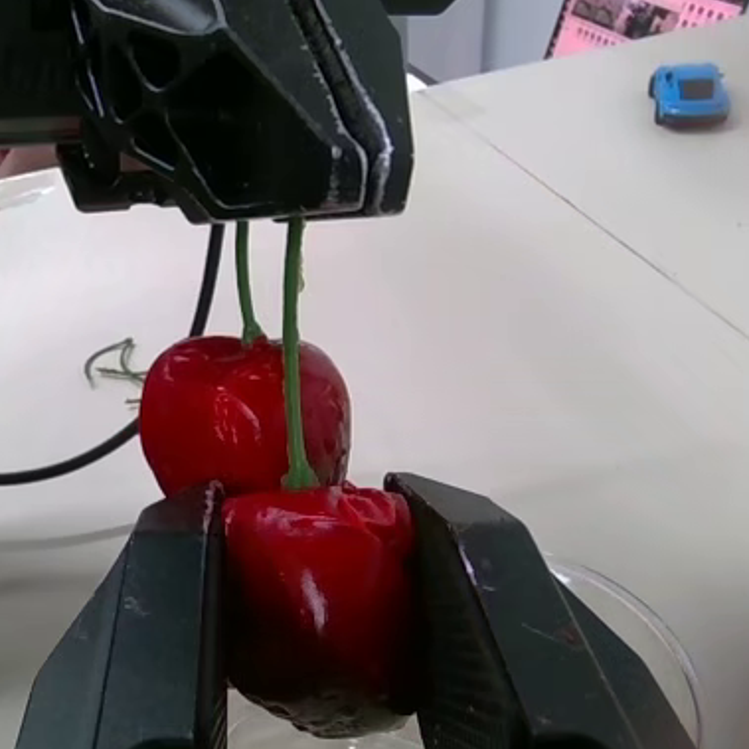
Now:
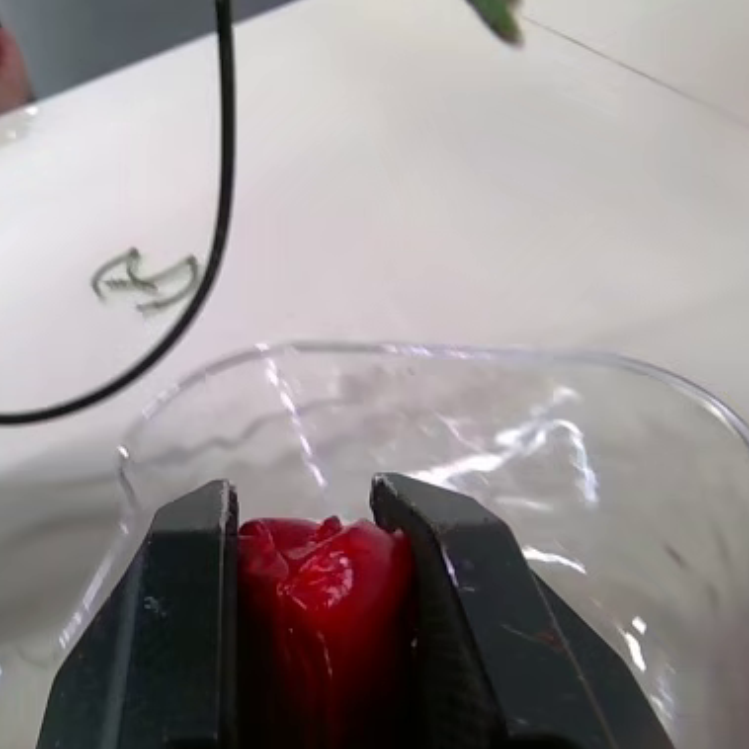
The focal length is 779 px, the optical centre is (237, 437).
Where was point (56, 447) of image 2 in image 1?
[29, 531]
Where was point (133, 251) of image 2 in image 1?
[128, 342]
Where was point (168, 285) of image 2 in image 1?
hidden
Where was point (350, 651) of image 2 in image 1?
on the gripper
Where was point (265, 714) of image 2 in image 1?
on the gripper
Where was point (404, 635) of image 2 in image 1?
on the gripper
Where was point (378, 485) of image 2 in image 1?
on the gripper
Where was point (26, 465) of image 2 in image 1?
out of view
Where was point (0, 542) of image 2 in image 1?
out of view
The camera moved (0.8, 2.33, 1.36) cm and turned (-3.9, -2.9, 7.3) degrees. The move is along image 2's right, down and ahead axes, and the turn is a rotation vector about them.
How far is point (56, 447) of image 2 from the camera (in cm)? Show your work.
Match in image 1: (29, 531)
Lens distortion: small
With the camera's turn undone = (29, 531) rotated by (3.9, 2.9, -7.3) degrees = (82, 500)
Disparity in y = 500 - 447 = 53 px
Pixels from centre = 500 - 437 = 63 px
Depth = (focal length × move down - pixels from centre × move ahead) / disparity = (779 × 2.33 - 63 × 1.36) / 53 = (1815.07 - 85.68) / 53 = 1729.39 / 53 = 32.6 cm
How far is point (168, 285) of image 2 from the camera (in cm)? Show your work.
Match in image 1: hidden, so can't triangulate
Depth by eye ≈ 38.7 cm
